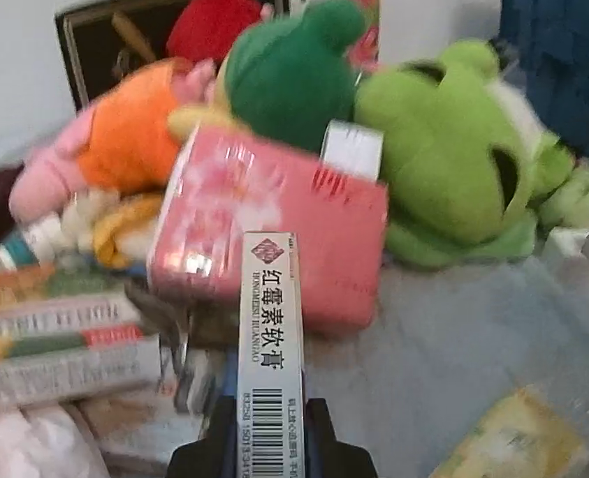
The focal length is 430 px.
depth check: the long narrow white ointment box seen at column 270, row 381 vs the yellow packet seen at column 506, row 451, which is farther yellow packet
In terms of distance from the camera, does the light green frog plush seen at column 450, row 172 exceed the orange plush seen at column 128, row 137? No
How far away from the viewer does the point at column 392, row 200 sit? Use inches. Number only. 11.6
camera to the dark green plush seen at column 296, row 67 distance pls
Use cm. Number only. 25.2
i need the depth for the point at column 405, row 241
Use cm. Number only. 28.7
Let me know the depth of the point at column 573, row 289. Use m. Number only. 0.271
